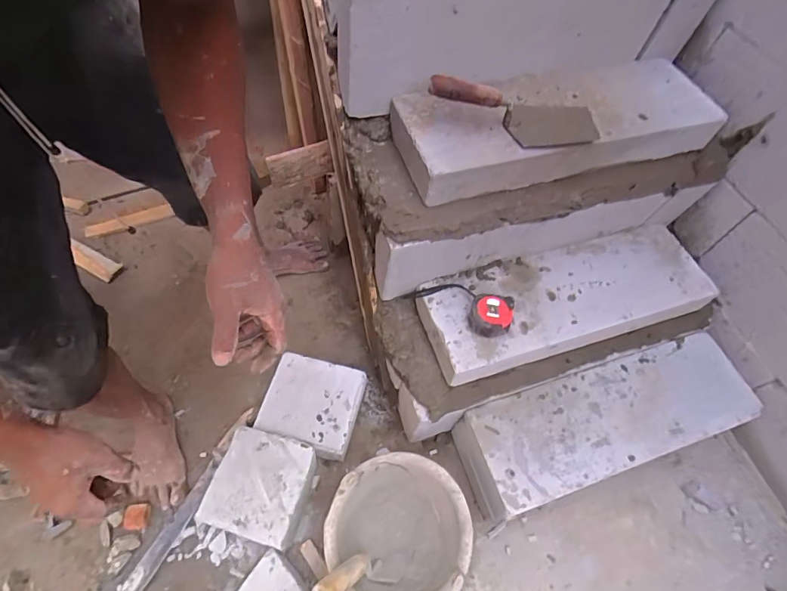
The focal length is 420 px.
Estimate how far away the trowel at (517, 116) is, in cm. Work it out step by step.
Edge pixels: (428, 90), (598, 130)
True size ≈ 30.0 cm
Apparent size = √((598 − 428)² + (130 − 90)²) = 175 px
Distance = focal length × true size / apparent size = 420 × 30.0 / 175 = 72.0 cm
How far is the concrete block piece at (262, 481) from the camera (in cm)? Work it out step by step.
Edge pixels: (275, 434), (241, 537)
True size ≈ 22.1 cm
Apparent size = √((275 − 241)² + (537 − 434)²) = 108 px
Distance = focal length × true size / apparent size = 420 × 22.1 / 108 = 85.9 cm
